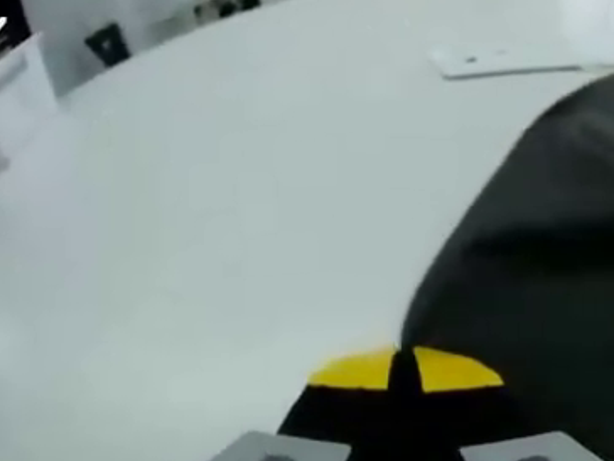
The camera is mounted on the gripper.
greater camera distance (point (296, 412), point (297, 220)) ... point (297, 220)
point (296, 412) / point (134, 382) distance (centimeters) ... 12
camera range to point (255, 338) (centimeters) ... 15
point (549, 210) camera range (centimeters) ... 12
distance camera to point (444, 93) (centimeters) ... 23
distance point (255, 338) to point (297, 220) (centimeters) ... 7
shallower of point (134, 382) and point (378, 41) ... point (134, 382)
